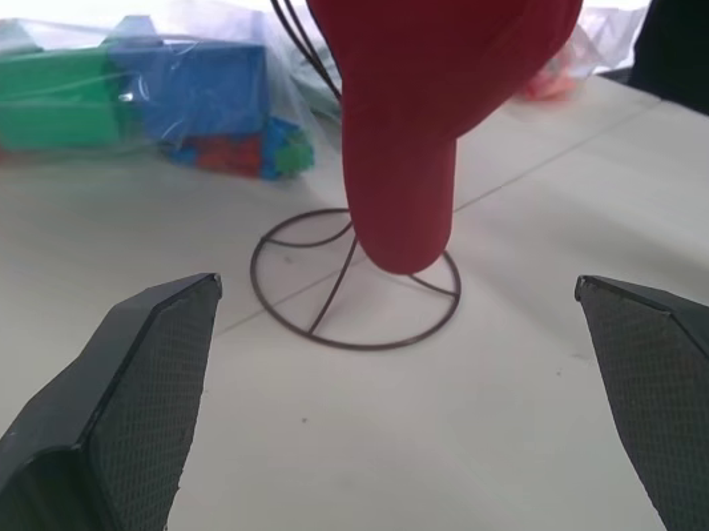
Measured from the camera, the spot at pixel 604,330 is 9.4 cm away.
By my estimate, the spot at pixel 152,167 is 45.1 cm from the camera.
A straight line from the spot at pixel 337,493 to the spot at pixel 220,140 would be 31.1 cm long.
The depth of the spot at pixel 337,493 is 25.1 cm.
